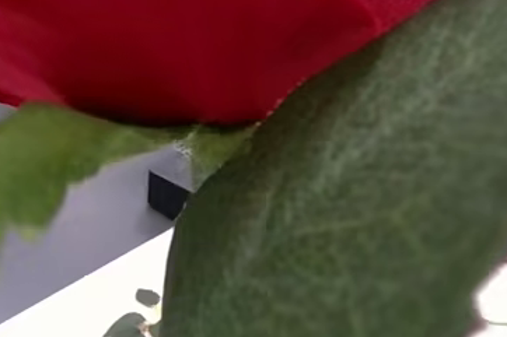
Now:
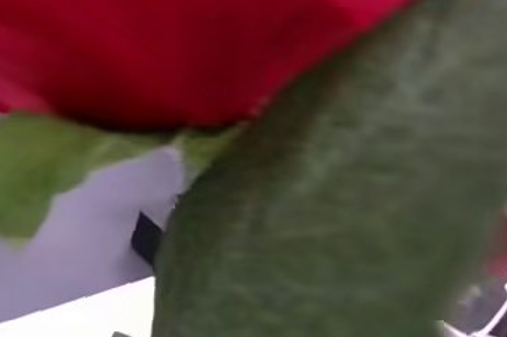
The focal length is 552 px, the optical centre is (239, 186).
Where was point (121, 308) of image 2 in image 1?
[140, 267]
